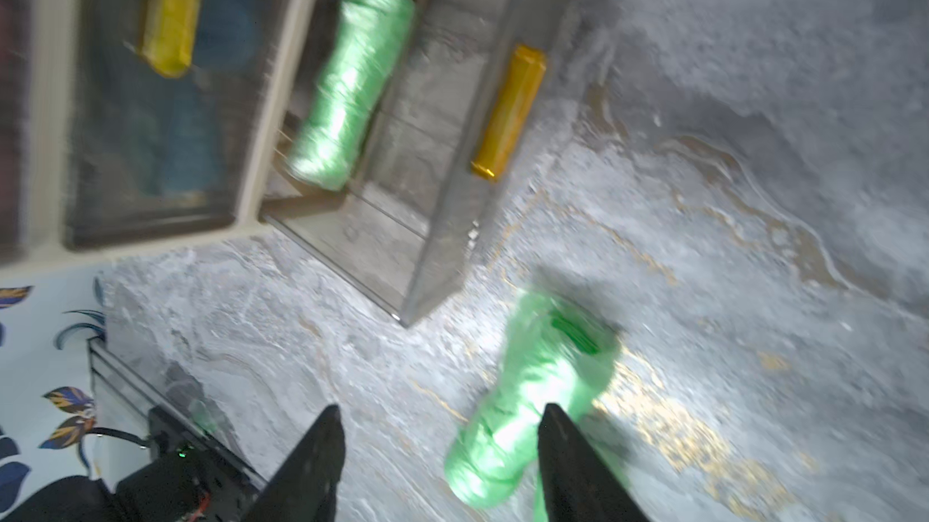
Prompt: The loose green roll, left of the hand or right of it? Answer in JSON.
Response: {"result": "right"}

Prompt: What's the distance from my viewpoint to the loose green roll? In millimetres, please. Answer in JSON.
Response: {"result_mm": 176}

